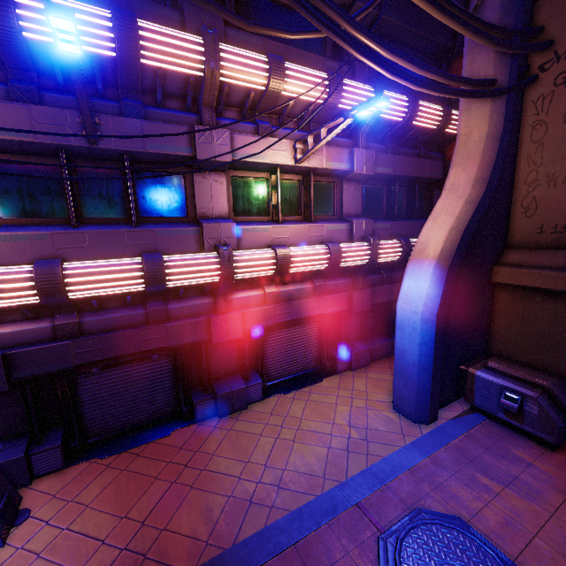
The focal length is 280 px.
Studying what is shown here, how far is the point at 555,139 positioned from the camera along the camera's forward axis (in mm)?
7406

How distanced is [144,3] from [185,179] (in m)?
3.49

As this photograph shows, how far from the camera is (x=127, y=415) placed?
7.53 metres

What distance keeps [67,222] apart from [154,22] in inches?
185

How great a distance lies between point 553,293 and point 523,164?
370cm

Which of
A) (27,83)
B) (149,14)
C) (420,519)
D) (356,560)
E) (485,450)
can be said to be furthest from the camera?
(485,450)

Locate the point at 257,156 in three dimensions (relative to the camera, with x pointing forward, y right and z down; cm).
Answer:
(762, -68, -342)

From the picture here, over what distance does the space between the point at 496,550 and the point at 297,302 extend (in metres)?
6.46

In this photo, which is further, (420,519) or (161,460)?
(161,460)

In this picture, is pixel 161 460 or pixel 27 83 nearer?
pixel 27 83

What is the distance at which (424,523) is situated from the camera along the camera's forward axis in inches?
195

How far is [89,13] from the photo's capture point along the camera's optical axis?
514 cm

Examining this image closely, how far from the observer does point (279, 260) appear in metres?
7.68

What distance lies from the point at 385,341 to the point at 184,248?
8.47 metres

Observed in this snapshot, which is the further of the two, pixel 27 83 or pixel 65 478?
pixel 65 478

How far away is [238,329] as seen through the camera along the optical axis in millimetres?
7945

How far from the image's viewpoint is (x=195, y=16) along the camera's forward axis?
248 inches

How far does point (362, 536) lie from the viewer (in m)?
4.88

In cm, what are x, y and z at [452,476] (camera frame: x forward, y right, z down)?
(598, 358, 409)

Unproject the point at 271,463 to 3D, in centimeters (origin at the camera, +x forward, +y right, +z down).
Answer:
(645, -25, 412)

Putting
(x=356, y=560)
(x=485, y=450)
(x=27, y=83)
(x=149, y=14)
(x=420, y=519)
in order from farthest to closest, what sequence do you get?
(x=485, y=450) → (x=149, y=14) → (x=27, y=83) → (x=420, y=519) → (x=356, y=560)

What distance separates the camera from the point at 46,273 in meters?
5.32

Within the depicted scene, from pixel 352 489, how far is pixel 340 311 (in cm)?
526
